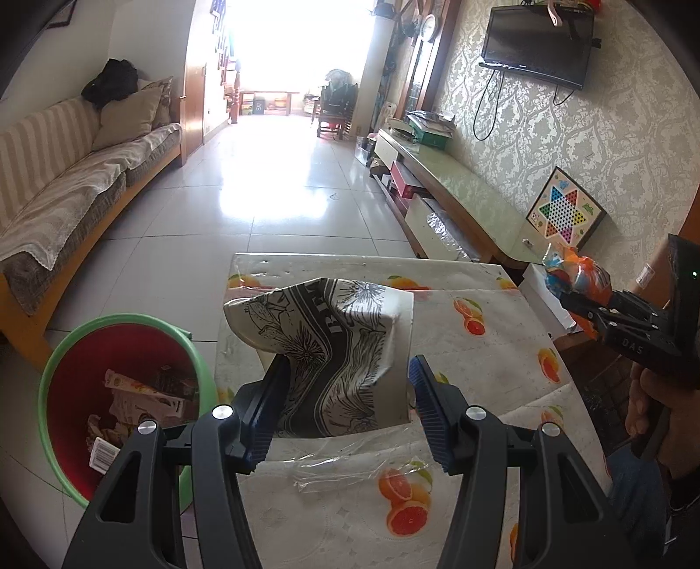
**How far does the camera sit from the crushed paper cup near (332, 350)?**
10.5 centimeters

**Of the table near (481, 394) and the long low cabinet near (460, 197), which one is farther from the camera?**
the long low cabinet

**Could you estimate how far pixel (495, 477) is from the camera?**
4.6 centimeters

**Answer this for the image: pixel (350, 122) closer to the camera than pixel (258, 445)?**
nope

